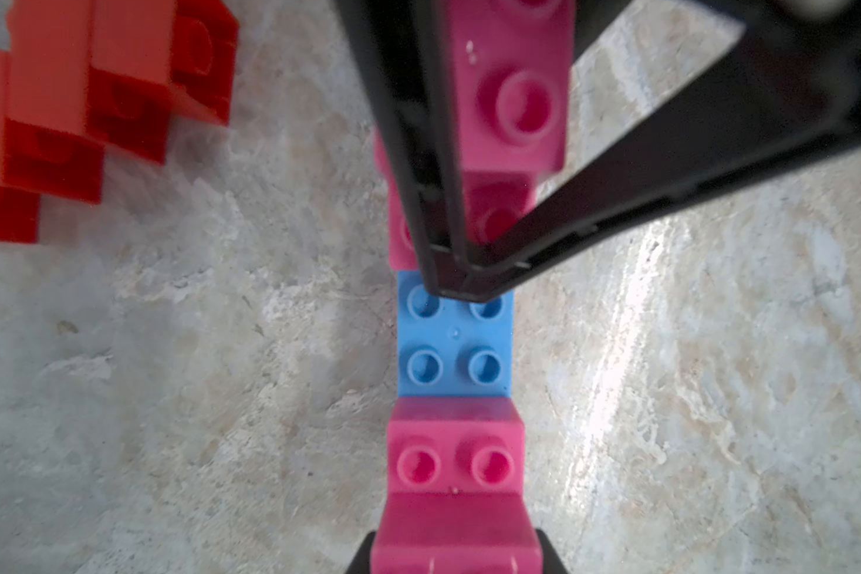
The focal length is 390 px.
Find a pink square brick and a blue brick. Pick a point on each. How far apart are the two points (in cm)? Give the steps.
Pink square brick: at (458, 443), depth ≈ 8.9 cm
Blue brick: at (453, 336), depth ≈ 10.4 cm
Difference in the image plane ≈ 2.2 cm
Depth difference = 10.4 − 8.9 = 1.5 cm
Distance = √(difference in the image plane² + depth difference²) = √(2.2² + 1.5²) = 2.7 cm
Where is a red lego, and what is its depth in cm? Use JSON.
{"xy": [164, 28], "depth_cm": 10.0}
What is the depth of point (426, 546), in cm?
7.3
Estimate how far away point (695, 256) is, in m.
0.15
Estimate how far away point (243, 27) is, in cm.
12.9
